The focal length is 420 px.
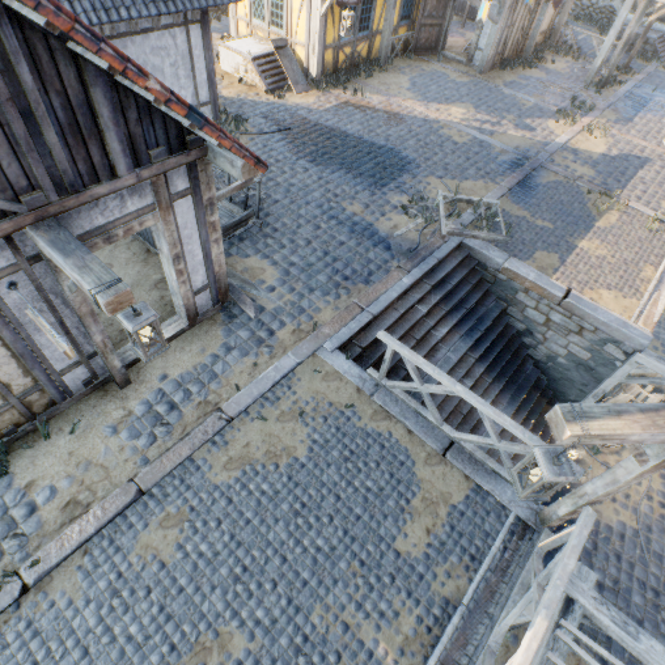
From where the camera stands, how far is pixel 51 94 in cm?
355

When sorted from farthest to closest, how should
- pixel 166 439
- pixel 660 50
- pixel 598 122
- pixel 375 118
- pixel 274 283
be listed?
pixel 660 50 > pixel 598 122 > pixel 375 118 > pixel 274 283 > pixel 166 439

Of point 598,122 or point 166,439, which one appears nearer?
point 166,439

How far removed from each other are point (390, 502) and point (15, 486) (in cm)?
483

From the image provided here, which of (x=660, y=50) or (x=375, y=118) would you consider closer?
(x=375, y=118)

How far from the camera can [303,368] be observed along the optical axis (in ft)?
22.5

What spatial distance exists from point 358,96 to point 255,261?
864 cm

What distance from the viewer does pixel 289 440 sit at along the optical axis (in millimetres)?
6048

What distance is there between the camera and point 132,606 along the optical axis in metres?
4.66

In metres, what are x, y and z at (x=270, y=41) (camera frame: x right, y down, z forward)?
(-1.98, -9.25, 13.26)

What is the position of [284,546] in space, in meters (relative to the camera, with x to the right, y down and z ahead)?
(-0.59, 2.64, 5.18)

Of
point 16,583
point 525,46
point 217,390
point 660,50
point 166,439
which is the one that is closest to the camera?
point 16,583

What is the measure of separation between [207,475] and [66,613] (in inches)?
77.7

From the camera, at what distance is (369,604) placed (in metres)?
4.89

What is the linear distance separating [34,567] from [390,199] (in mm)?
9299

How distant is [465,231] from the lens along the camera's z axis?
9.31 m

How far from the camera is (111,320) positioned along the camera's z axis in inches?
279

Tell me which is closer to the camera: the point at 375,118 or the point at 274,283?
the point at 274,283

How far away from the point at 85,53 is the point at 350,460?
529cm

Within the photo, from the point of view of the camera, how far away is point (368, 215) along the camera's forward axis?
31.7 feet

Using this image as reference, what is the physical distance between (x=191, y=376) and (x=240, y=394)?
861mm

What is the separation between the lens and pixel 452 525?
553 cm

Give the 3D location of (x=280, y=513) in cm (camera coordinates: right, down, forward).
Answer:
(-67, 234, 541)
